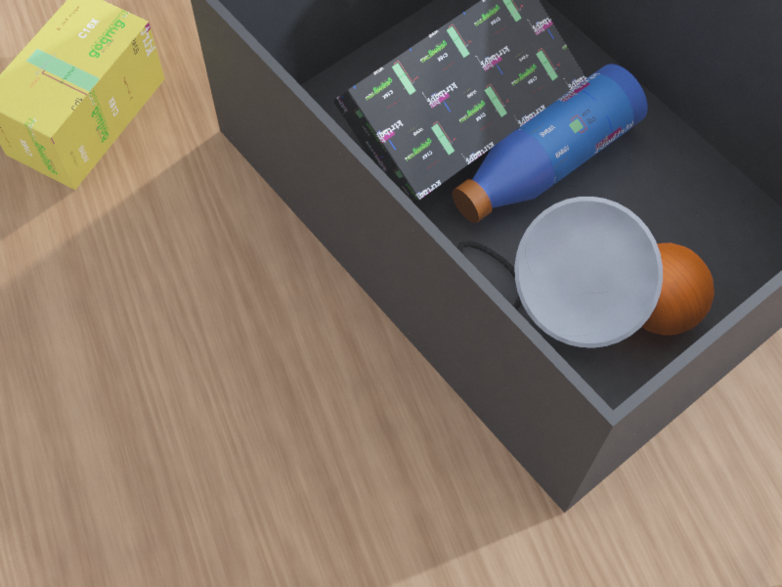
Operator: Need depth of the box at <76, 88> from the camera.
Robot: 79.4 centimeters
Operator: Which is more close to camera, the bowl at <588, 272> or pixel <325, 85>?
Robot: the bowl at <588, 272>
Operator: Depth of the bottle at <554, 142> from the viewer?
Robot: 79.9 centimeters
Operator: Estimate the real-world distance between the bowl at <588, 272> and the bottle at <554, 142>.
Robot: 10.7 centimeters
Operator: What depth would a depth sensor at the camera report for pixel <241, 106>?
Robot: 77.7 centimeters
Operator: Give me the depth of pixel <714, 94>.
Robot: 82.0 centimeters
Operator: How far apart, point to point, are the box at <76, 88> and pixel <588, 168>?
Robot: 39.3 centimeters
